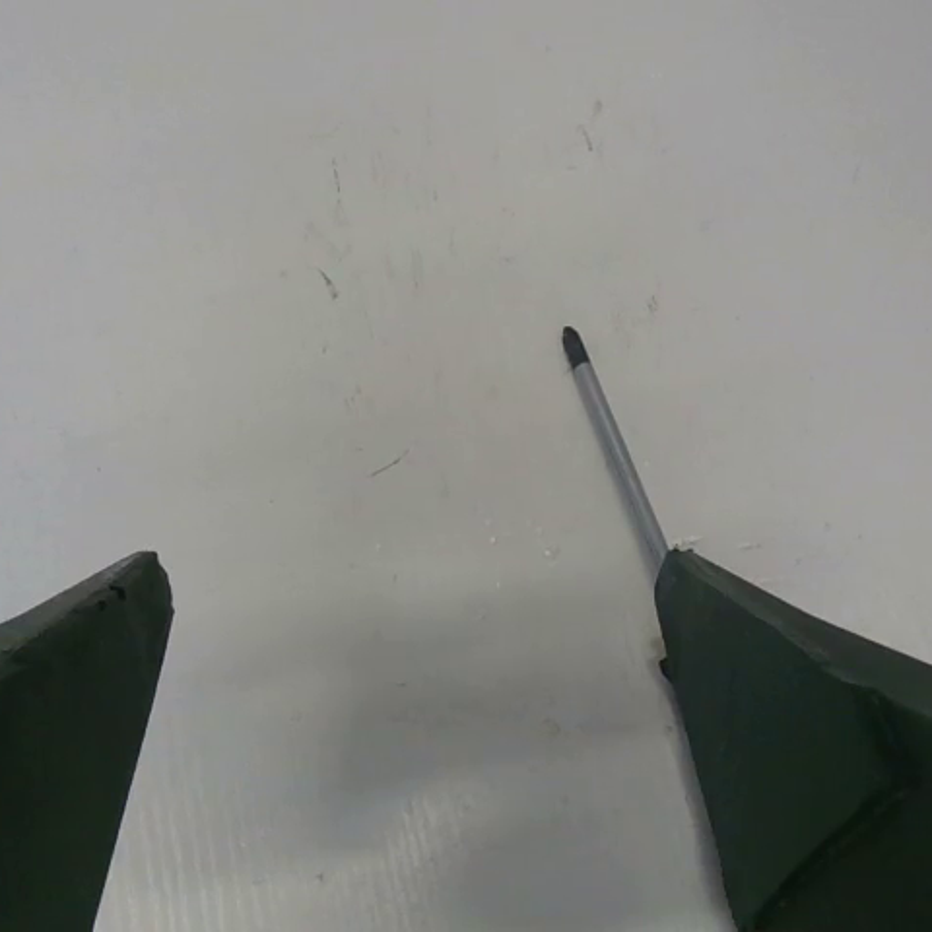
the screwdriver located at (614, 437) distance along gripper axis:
9 cm
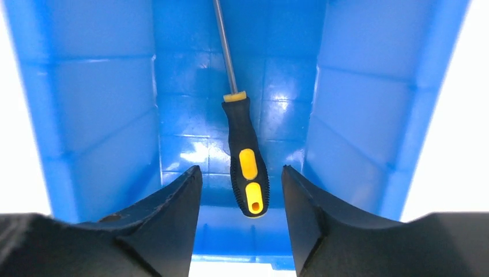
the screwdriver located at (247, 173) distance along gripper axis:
2 cm
